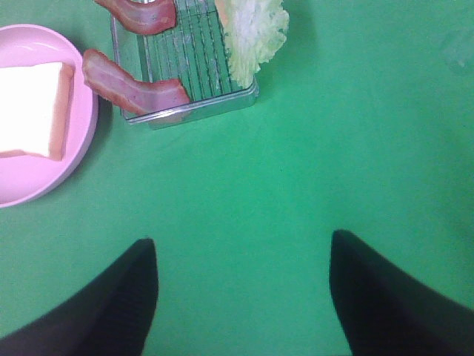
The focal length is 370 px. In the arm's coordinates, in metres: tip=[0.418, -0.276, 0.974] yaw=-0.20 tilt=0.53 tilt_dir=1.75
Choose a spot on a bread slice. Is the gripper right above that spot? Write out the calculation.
Bread slice: at (35, 92)
Where the gripper would land: (282, 227)
Offset right in the picture ≈ -0.264 m
Offset up in the picture ≈ 0.141 m
Picture right, in the arm's axes = (cos(yaw), sin(yaw)) = (cos(-0.20), sin(-0.20)) = (0.980, -0.199)
Picture up, in the arm's axes = (-sin(yaw), cos(yaw)) = (0.199, 0.980)
Move = offset right × picture right + offset up × picture up = -0.264 × (0.980, -0.199) + 0.141 × (0.199, 0.980) = (-0.231, 0.191) m
Goal = tip + move = (0.418, -0.276) + (-0.231, 0.191) = (0.187, -0.085) m
Length of the move = √((-0.231)² + 0.191²) = 0.300 m
Lined up (within 0.02 m)? 0.300 ≥ 0.02, so no
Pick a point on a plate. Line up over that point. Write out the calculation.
Plate: at (28, 177)
Where the gripper would land: (282, 227)
Offset right in the picture ≈ -0.273 m
Offset up in the picture ≈ 0.050 m
Picture right, in the arm's axes = (cos(yaw), sin(yaw)) = (cos(-0.20), sin(-0.20)) = (0.980, -0.199)
Picture up, in the arm's axes = (-sin(yaw), cos(yaw)) = (0.199, 0.980)
Move = offset right × picture right + offset up × picture up = -0.273 × (0.980, -0.199) + 0.050 × (0.199, 0.980) = (-0.258, 0.103) m
Goal = tip + move = (0.418, -0.276) + (-0.258, 0.103) = (0.160, -0.173) m
Length of the move = √((-0.258)² + 0.103²) = 0.278 m
Lined up already (within 0.02 m)? 0.278 ≥ 0.02, so no
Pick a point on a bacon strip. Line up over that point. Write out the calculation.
Bacon strip: at (141, 98)
Where the gripper would land: (282, 227)
Offset right in the picture ≈ -0.146 m
Offset up in the picture ≈ 0.132 m
Picture right, in the arm's axes = (cos(yaw), sin(yaw)) = (cos(-0.20), sin(-0.20)) = (0.980, -0.199)
Picture up, in the arm's axes = (-sin(yaw), cos(yaw)) = (0.199, 0.980)
Move = offset right × picture right + offset up × picture up = -0.146 × (0.980, -0.199) + 0.132 × (0.199, 0.980) = (-0.117, 0.158) m
Goal = tip + move = (0.418, -0.276) + (-0.117, 0.158) = (0.301, -0.118) m
Length of the move = √((-0.117)² + 0.158²) = 0.197 m
Lined up already (within 0.02 m)? 0.197 ≥ 0.02, so no
